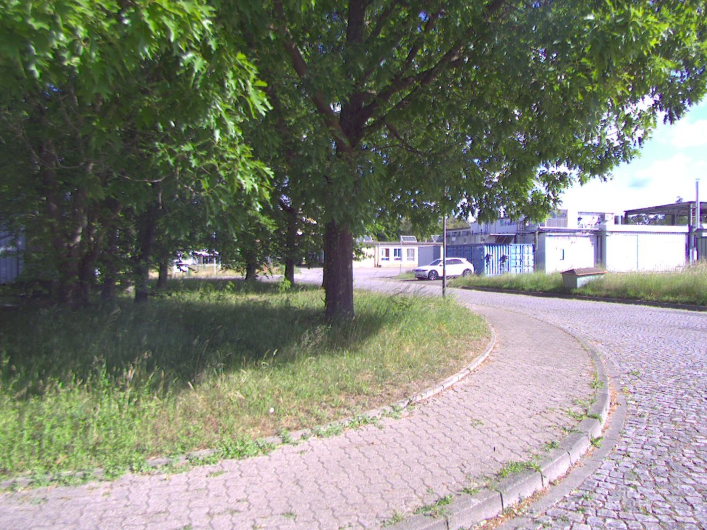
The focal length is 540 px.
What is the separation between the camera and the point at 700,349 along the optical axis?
8859mm

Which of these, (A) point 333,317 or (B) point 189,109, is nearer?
(B) point 189,109

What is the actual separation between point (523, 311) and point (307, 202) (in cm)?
1079

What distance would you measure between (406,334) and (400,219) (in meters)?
1.72

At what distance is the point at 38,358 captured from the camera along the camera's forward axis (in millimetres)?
5845

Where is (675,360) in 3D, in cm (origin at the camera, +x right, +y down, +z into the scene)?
(488, 139, 805)

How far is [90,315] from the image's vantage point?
10186 mm

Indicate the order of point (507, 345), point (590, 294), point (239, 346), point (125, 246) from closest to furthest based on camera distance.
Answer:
1. point (239, 346)
2. point (507, 345)
3. point (125, 246)
4. point (590, 294)

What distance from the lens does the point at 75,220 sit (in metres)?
10.6

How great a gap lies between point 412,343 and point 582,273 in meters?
17.9

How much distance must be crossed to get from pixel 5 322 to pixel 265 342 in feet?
18.1

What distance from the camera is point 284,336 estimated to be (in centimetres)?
693

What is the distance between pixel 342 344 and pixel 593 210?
169 ft

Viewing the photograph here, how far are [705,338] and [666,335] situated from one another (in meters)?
0.70

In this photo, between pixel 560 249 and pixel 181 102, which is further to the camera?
pixel 560 249

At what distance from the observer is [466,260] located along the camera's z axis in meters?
40.7

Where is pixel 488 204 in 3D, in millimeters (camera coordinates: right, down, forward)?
(1983, -856, 7846)

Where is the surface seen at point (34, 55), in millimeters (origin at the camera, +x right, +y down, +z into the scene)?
(-1227, -777, 2101)

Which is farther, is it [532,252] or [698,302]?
[532,252]

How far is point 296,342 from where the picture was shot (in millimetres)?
7679

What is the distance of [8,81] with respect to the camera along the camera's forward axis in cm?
250

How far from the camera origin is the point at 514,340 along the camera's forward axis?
9.18 meters

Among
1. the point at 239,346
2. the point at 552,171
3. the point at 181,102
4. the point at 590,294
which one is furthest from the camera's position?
the point at 590,294
